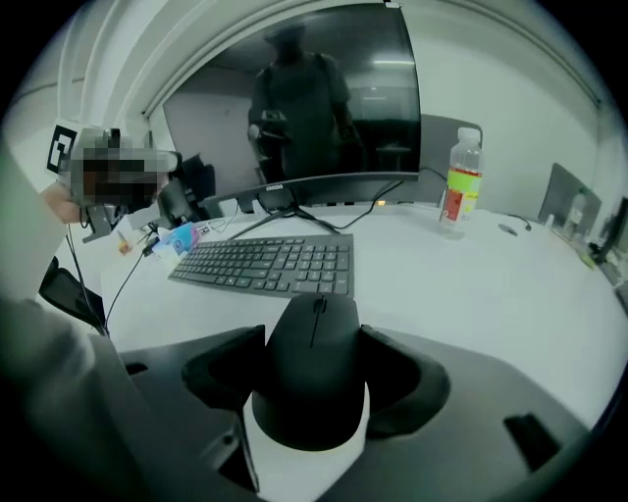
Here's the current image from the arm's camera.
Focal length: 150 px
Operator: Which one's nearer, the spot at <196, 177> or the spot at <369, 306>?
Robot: spot at <369, 306>
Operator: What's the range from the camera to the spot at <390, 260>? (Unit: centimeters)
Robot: 22.3
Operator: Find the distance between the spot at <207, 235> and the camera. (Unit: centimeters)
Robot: 45.6
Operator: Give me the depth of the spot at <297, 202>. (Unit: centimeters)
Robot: 43.1
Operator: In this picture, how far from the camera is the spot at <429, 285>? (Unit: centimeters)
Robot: 16.9
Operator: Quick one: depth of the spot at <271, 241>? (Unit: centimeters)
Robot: 28.2
